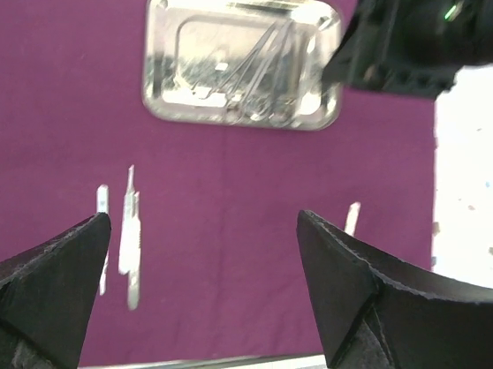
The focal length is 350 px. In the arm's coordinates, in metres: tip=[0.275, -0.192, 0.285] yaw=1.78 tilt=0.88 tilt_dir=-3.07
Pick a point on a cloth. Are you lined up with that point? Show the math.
Cloth: pixel (49, 122)
Going straight down, the gripper lands at: (175, 187)
Offset right in the picture ≈ -0.143 m
Offset up in the picture ≈ 0.074 m
Picture right, in the arm's axes = (cos(yaw), sin(yaw)) = (cos(1.78), sin(1.78)) = (-0.208, 0.978)
Picture up, in the arm's axes = (-sin(yaw), cos(yaw)) = (-0.978, -0.208)
Move = offset right · picture right + offset up · picture up = -0.143 · (-0.208, 0.978) + 0.074 · (-0.978, -0.208) = (-0.043, -0.155) m
New position = tip + move = (0.275, -0.192) + (-0.043, -0.155) = (0.232, -0.347) m
Length of the move = √((-0.043)² + (-0.155)²) = 0.161 m
Lined up (within 0.02 m)? 0.161 ≥ 0.02, so no
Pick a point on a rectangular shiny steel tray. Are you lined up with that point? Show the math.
Rectangular shiny steel tray: pixel (236, 57)
Going straight down, the gripper lands at: (175, 187)
Offset right in the picture ≈ 0.073 m
Offset up in the picture ≈ 0.159 m
Picture right, in the arm's axes = (cos(yaw), sin(yaw)) = (cos(1.78), sin(1.78)) = (-0.208, 0.978)
Picture up, in the arm's axes = (-sin(yaw), cos(yaw)) = (-0.978, -0.208)
Move = offset right · picture right + offset up · picture up = 0.073 · (-0.208, 0.978) + 0.159 · (-0.978, -0.208) = (-0.171, 0.038) m
New position = tip + move = (0.275, -0.192) + (-0.171, 0.038) = (0.104, -0.154) m
Length of the move = √((-0.171)² + 0.038²) = 0.175 m
Lined up (within 0.02 m)? 0.175 ≥ 0.02, so no
